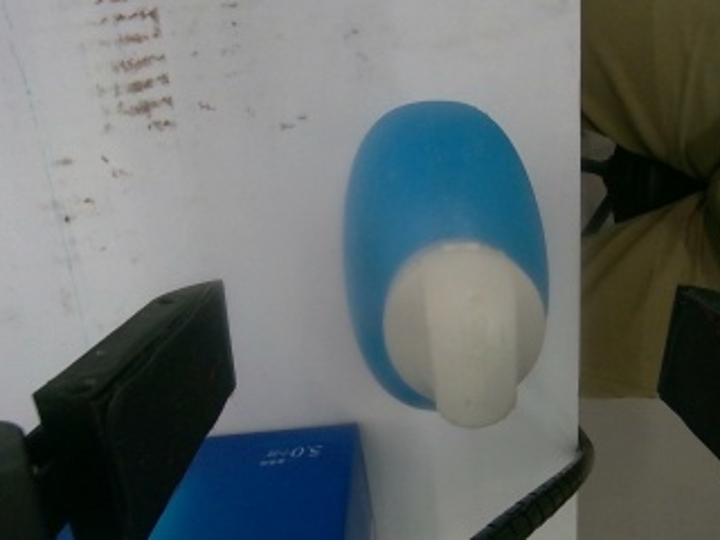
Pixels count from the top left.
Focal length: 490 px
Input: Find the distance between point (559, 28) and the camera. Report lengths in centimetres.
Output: 26.6 centimetres
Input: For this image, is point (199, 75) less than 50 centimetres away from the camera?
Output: yes
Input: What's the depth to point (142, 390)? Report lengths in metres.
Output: 0.070 metres
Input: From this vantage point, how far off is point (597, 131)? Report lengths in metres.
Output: 0.419 metres
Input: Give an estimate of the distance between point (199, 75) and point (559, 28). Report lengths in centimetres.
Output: 20.1 centimetres
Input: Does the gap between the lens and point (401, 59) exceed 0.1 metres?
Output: yes
